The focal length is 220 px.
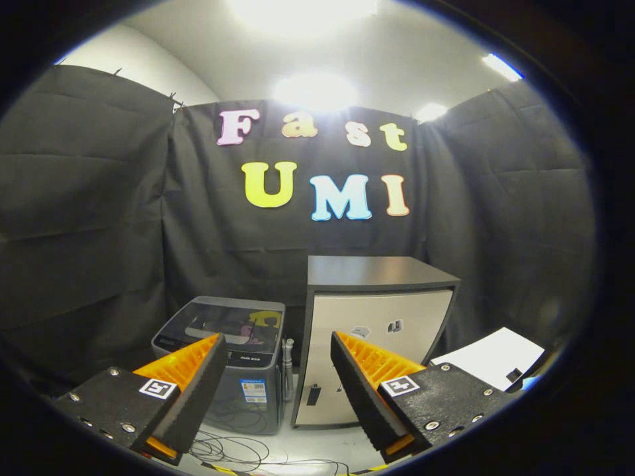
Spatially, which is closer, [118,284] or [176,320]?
[176,320]

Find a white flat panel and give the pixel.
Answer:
[491, 357]

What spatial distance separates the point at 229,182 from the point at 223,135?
1.171ft

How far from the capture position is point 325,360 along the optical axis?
0.46m

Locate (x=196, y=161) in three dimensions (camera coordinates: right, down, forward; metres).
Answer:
(-0.661, -0.510, 1.013)

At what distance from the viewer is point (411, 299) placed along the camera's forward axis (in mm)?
445

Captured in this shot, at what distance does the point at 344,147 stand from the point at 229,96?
6.635 ft

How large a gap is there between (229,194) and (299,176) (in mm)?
424

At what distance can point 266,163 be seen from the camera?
1.18 meters

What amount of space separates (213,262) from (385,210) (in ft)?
3.45

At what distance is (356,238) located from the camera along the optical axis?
1246 millimetres

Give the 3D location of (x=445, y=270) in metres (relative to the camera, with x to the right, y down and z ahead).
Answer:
(0.760, 0.204, 1.100)

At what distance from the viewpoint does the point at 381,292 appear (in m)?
0.46

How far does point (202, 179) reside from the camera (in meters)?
1.04

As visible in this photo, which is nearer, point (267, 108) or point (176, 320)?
point (176, 320)

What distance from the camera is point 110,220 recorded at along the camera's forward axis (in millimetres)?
608

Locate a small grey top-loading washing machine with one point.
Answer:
(230, 369)

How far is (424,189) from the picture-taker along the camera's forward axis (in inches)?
50.68

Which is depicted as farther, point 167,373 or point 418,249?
point 418,249
